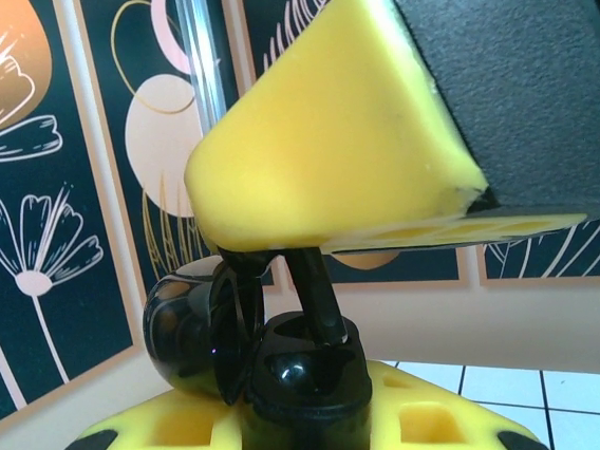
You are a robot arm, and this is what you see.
- the black charging case at (302, 383) z distance from camera: 2.6 inches.
- 3D distance between the black charging case at (302, 383) and the black earbud at (321, 288): 0.6 inches.
- camera depth of the black earbud at (321, 288): 2.8 inches.
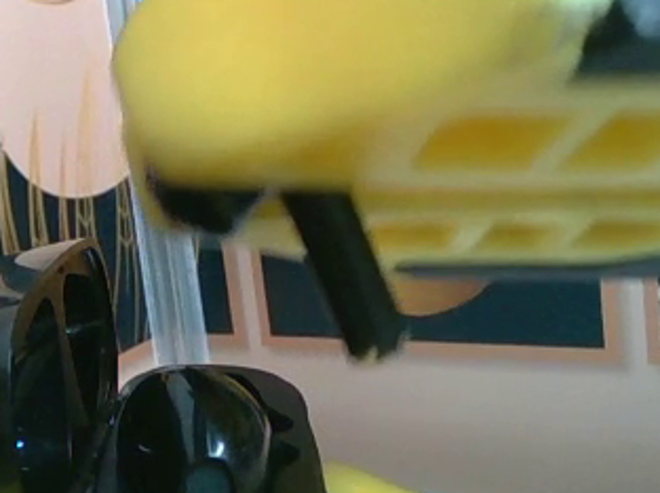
- point (486, 228) z distance from camera: 3.6 inches.
- 3D distance between point (608, 466) and the black earbud at (346, 283): 28.4 inches.
- camera depth of the black earbud at (346, 283): 2.9 inches.
